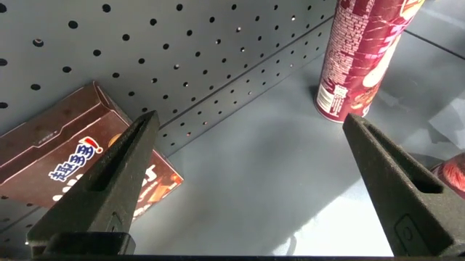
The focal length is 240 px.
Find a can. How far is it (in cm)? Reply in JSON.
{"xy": [370, 22], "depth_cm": 18.2}
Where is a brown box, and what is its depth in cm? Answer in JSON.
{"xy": [54, 146], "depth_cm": 16.3}
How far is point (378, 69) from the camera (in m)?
0.220
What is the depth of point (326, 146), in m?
0.281
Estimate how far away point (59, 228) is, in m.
0.064
